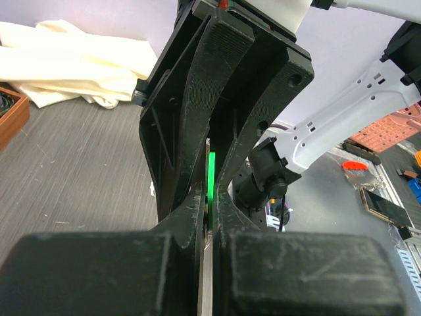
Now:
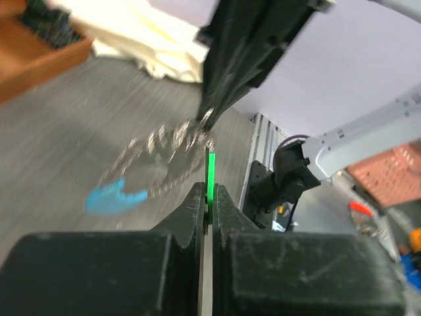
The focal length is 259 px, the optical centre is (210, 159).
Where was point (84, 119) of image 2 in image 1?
[45, 185]
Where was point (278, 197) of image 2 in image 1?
[265, 197]
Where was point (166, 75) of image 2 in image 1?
[119, 100]
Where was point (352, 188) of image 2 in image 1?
[342, 147]
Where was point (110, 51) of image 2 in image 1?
[52, 97]
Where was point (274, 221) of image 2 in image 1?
[268, 215]
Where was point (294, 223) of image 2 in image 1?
[288, 210]
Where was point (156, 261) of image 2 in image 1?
on the gripper
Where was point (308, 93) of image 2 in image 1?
hidden
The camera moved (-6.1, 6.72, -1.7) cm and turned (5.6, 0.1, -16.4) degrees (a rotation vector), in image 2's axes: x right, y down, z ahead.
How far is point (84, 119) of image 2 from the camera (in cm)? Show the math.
Same point in image 1: (45, 185)
Lens distortion: small
Without the rotation = (45, 185) rotated by (-5.6, -0.1, 16.4) degrees = (39, 162)
Disparity in x = 39 − 84 = -45 px
Pixels from centre = 39 − 210 = -171 px
Depth = (focal length × move right − pixels from centre × move ahead) / disparity = (259 × (-6.1) − (-171) × (-1.7)) / (-45) = (-1579.9 − 290.7) / (-45) = -1870.6 / (-45) = 41.6 cm
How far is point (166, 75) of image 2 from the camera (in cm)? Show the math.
Same point in image 1: (119, 100)
Lens distortion: small
Without the rotation = (119, 100) rotated by (-5.6, -0.1, 16.4) degrees = (137, 103)
Disparity in x = 137 − 166 = -29 px
Pixels from centre = 137 − 210 = -73 px
Depth = (focal length × move right − pixels from centre × move ahead) / disparity = (259 × (-6.1) − (-73) × (-1.7)) / (-29) = (-1579.9 − 124.1) / (-29) = -1704 / (-29) = 58.8 cm
